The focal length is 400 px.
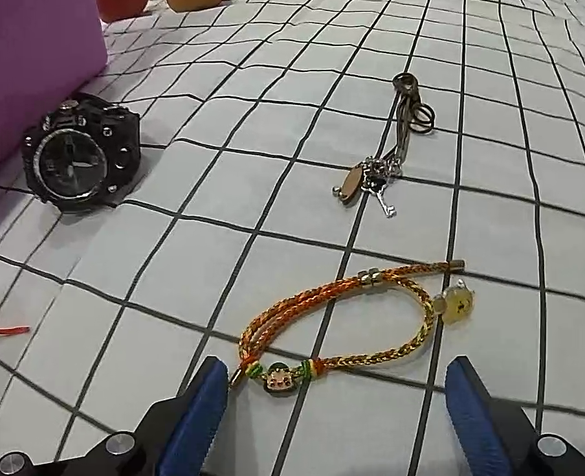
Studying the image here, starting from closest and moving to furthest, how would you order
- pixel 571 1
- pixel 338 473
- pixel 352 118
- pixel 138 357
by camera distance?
pixel 338 473 → pixel 138 357 → pixel 352 118 → pixel 571 1

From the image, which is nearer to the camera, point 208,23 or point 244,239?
point 244,239

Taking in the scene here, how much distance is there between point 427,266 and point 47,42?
0.31m

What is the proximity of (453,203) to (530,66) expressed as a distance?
187 mm

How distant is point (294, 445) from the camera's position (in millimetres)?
108

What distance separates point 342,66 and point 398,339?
0.648 ft

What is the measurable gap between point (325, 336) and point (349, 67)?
19.4 cm

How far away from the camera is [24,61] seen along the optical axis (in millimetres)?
222

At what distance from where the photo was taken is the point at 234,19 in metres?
0.34

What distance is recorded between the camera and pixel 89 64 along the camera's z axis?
0.960 feet

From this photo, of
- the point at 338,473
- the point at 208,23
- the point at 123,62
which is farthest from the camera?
the point at 208,23

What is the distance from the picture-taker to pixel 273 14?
13.38 inches

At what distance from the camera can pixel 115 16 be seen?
1.307 feet

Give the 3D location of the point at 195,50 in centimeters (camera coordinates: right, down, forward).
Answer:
(-8.3, -15.6, 29.9)

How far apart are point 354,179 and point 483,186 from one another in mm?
61

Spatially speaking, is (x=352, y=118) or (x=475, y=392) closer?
(x=475, y=392)

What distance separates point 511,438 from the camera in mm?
69

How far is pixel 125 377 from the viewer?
0.419 feet

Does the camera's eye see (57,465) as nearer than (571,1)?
Yes

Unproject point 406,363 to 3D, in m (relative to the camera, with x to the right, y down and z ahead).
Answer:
(0.037, 0.040, 0.120)

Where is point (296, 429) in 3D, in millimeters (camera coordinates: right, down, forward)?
(0, 58, 111)

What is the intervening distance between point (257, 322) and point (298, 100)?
0.14 meters

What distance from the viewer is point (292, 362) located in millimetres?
125
